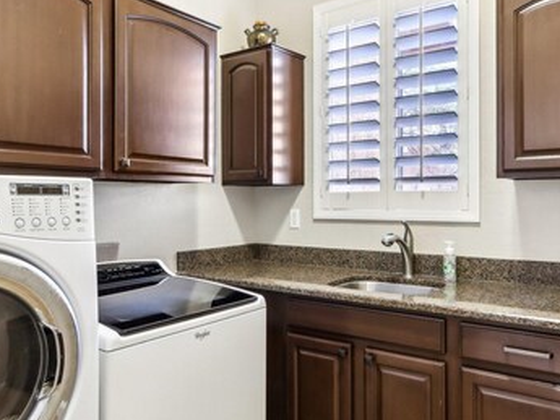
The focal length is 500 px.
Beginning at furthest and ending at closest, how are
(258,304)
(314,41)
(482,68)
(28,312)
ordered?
1. (314,41)
2. (482,68)
3. (258,304)
4. (28,312)

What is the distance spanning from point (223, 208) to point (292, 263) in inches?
20.9

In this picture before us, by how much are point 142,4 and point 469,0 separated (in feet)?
4.97

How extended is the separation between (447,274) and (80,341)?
1.65m

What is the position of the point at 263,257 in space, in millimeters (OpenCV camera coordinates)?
(-97, 295, 3187)

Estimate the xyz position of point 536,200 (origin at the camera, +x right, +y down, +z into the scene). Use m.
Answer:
(1.16, -0.04, 2.22)

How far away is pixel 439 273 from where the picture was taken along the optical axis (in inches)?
98.2

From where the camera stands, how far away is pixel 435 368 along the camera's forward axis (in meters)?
1.87

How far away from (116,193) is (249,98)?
89 cm

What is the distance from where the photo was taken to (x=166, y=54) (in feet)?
7.06

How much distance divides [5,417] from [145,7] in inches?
60.8

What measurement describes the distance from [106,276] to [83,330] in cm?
75

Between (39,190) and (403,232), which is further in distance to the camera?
(403,232)

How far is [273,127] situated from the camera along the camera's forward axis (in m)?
2.74

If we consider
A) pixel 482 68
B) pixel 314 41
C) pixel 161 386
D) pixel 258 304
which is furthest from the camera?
pixel 314 41

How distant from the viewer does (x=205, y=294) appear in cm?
191

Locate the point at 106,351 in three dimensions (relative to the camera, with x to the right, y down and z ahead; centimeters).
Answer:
(-49, 40, 146)

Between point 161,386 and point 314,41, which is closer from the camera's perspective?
point 161,386

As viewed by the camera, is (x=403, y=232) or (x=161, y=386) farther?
(x=403, y=232)

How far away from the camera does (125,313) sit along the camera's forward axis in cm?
165

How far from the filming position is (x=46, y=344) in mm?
1351

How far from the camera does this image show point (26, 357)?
4.44ft

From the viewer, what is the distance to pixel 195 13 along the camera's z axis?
2.85m
